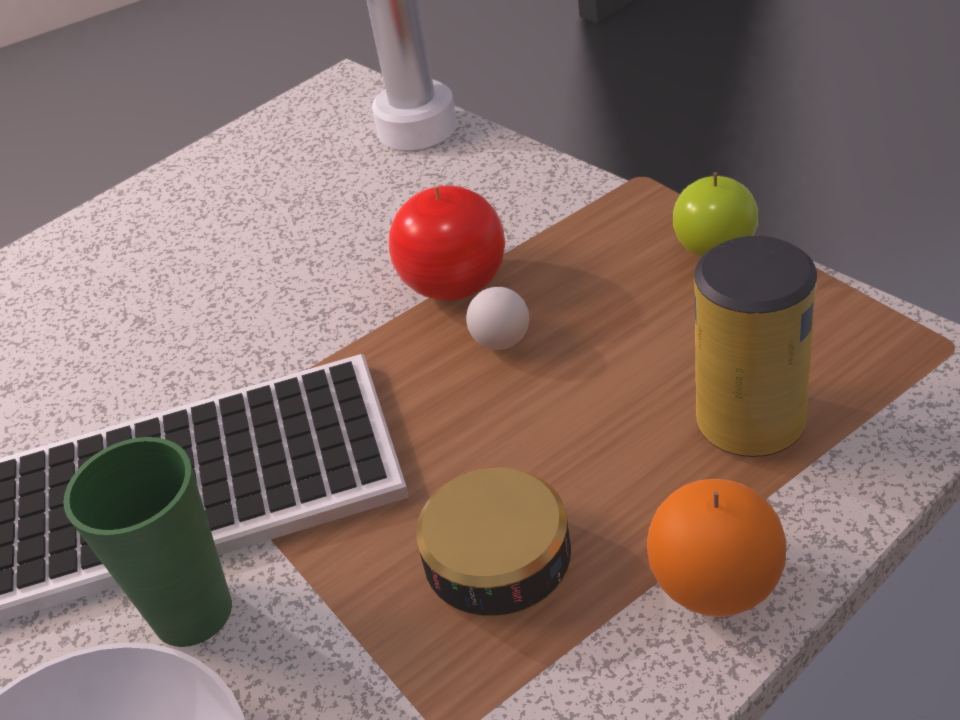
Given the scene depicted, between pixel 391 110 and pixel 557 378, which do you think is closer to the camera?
pixel 557 378

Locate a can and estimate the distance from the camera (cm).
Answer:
(494, 541), 64.0 cm

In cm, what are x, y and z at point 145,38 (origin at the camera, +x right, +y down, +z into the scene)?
(-77.9, -74.9, 273.0)

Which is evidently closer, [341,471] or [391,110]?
[341,471]

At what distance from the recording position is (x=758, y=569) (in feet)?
1.928

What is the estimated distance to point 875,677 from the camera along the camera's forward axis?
1.290m

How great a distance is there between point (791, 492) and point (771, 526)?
9.2 centimetres

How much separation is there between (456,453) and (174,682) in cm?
22.4

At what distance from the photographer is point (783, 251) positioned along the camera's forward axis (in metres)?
0.652

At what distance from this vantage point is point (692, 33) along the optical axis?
7.879 feet

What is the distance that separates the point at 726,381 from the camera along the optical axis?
66.7cm

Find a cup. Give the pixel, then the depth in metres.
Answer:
(159, 547), 0.594 metres

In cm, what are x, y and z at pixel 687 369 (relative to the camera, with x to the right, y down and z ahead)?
(13.6, 0.6, 76.8)

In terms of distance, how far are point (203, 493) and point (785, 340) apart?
14.12 inches

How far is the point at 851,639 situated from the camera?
132.8cm

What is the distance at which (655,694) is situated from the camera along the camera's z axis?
59.8cm

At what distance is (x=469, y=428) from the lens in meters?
0.755

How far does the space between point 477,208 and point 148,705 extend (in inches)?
15.31

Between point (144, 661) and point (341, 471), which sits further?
point (341, 471)
